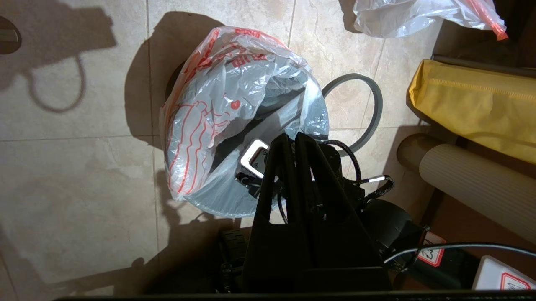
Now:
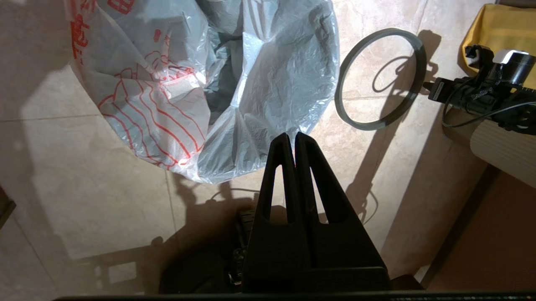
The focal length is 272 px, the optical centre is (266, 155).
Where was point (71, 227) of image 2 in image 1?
[53, 248]
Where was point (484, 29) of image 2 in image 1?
[424, 78]
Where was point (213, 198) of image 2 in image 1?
[197, 218]
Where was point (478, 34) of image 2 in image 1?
[419, 81]
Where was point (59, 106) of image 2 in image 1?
[62, 128]
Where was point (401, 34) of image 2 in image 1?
[362, 79]
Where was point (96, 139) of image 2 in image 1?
[93, 159]
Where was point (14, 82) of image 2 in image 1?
[23, 105]
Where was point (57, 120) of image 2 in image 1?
[58, 141]
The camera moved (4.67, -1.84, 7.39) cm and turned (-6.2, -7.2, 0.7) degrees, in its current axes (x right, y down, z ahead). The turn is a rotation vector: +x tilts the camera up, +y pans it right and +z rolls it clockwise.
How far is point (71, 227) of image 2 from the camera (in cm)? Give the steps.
In image 1: (53, 248)
Lens distortion: small
With the camera's turn undone = (53, 248) rotated by (6.2, 7.2, -0.7) degrees = (109, 212)
Parallax in x = 109 - 71 = 38 px
Pixels from centre = 109 - 266 = -157 px
Depth = (focal length · move right - pixels from centre · move ahead) / parallax = (272 · 4.67 - (-157) · 7.39) / 38 = (1270.24 - (-1160.23)) / 38 = 2430.47 / 38 = 64.0 cm
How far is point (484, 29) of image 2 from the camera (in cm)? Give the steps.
In image 1: (424, 78)
Lens distortion: small
With the camera's turn undone = (424, 78) rotated by (6.2, 7.2, -0.7) degrees = (480, 34)
Parallax in y = 34 - 29 = 5 px, too small to triangulate
Depth ≈ 65.3 cm
